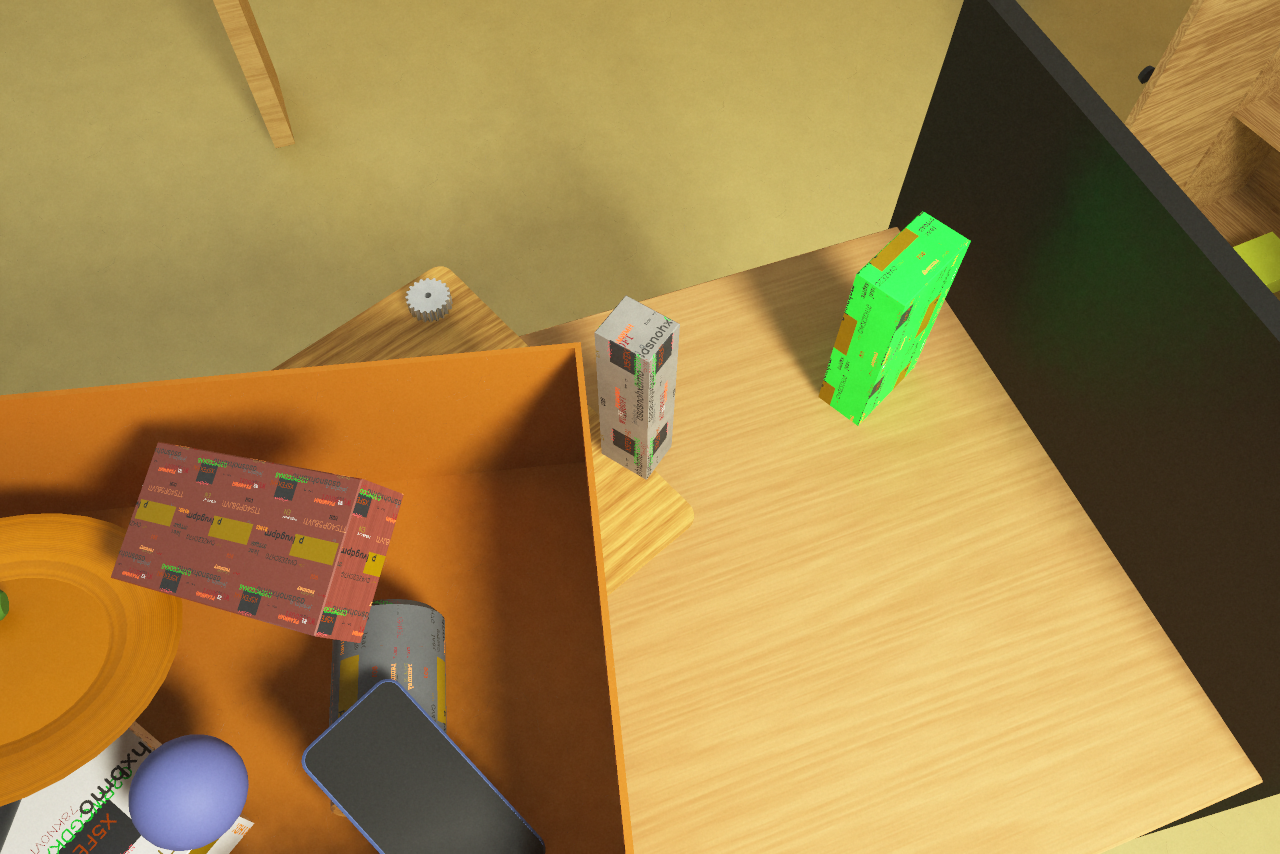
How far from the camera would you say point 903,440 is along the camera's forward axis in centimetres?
83.6

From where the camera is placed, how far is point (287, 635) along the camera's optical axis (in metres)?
0.740

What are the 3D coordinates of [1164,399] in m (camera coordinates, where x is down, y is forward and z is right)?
(-0.019, 0.675, 0.365)

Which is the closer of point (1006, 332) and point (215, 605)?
point (215, 605)

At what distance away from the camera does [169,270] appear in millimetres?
1874

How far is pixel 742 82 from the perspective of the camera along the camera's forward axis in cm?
215.2

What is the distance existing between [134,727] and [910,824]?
544mm

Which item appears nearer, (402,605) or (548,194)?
(402,605)

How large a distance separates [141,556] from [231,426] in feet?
0.425

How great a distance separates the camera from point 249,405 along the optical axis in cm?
68.8

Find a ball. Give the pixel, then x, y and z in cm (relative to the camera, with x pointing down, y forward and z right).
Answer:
(188, 792), at (21.4, 56.8, -26.5)

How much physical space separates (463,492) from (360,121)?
1.534 metres

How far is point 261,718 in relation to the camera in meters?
0.708

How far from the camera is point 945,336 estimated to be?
89.2 centimetres

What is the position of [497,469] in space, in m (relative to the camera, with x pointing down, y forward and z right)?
(0.036, 0.811, -0.119)

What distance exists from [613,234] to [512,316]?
276 millimetres

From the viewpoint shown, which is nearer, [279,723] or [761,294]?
[279,723]

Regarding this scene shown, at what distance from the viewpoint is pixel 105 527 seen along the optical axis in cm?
67.5
